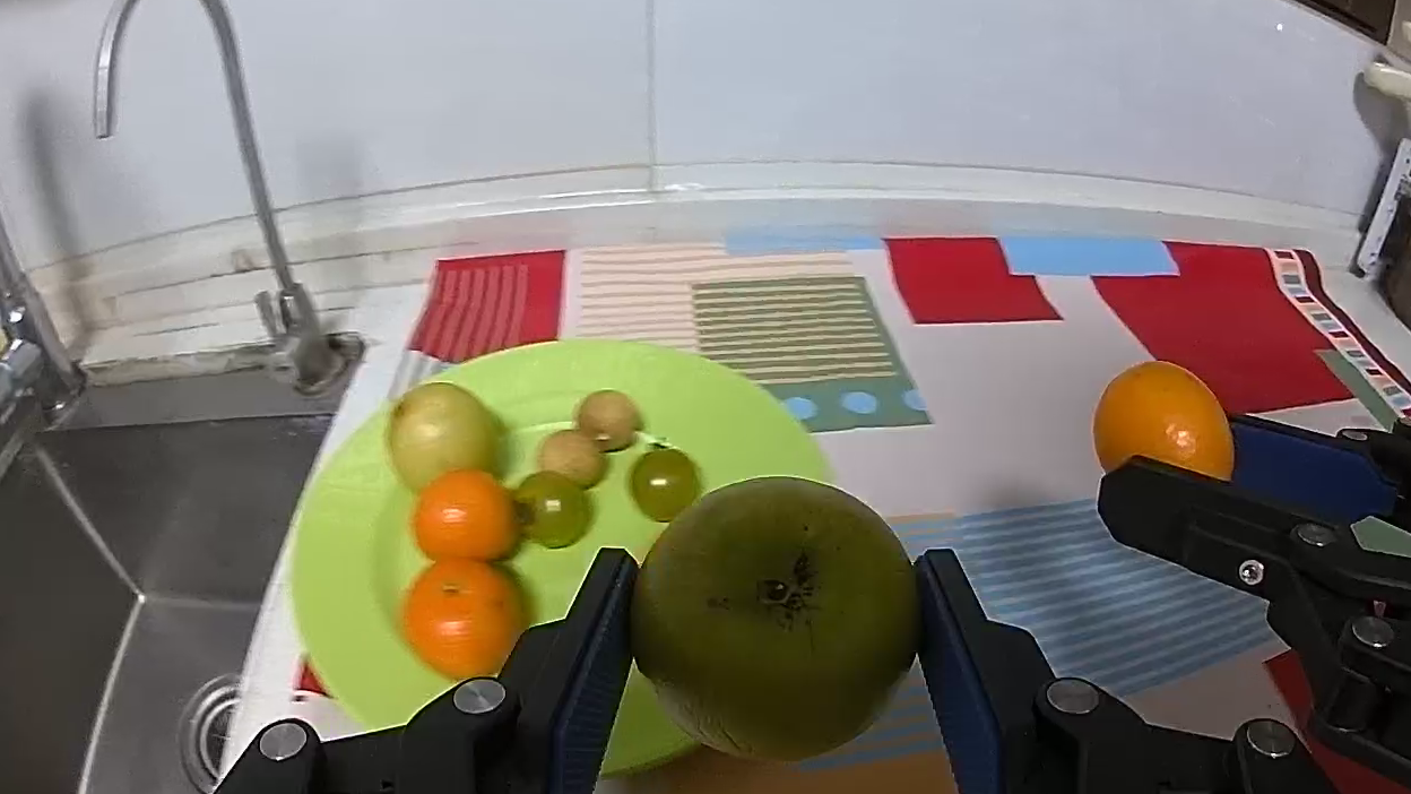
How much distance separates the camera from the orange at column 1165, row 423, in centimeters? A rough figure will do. 13 cm
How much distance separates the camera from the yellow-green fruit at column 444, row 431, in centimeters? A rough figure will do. 25 cm
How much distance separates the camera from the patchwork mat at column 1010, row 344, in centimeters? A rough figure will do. 40 cm
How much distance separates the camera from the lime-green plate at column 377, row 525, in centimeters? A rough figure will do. 25 cm
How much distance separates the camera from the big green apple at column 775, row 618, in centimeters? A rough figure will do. 10 cm
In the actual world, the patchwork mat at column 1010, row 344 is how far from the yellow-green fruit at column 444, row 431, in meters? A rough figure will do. 0.31 m
